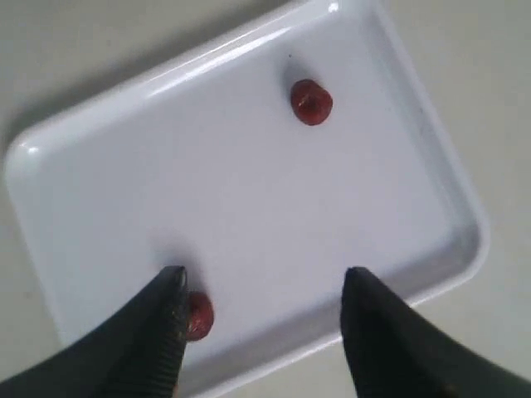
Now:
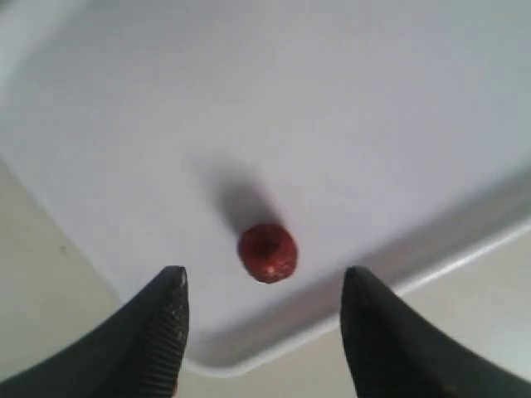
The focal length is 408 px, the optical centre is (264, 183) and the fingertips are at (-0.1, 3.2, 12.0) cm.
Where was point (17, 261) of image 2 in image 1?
out of view
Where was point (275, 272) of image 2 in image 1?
[193, 329]
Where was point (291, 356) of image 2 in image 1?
out of view
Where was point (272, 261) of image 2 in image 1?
[192, 320]
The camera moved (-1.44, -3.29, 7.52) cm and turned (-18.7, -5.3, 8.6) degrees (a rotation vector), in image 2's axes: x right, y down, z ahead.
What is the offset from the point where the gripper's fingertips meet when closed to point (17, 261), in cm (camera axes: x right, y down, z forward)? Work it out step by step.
In image 1: out of view, so can't triangulate
Depth ~ 21.8 cm
Right of the camera ~ -13.0 cm
Down from the camera ~ 4.1 cm
From the fingertips = (right, down, depth) - fingertips = (-13.0, 4.1, 21.8) - (-0.1, 3.2, 12.0) = (-12.9, 0.9, 9.8) cm
If I closed now, would that point be between the fingertips? no
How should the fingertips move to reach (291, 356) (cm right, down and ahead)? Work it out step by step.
In image 1: out of view, so can't triangulate
Depth ~ 21.0 cm
Right of the camera = (x - centre x) * depth / focal length = (291 - 264) * 21.0 / 408 = 1.4 cm
Down from the camera = (y - centre y) * depth / focal length = (356 - 183) * 21.0 / 408 = 8.9 cm
From the fingertips = (right, down, depth) - fingertips = (1.4, 8.9, 21.0) - (-0.1, 3.2, 12.0) = (1.5, 5.7, 9.0) cm
If I closed now, would that point be between the fingertips? no
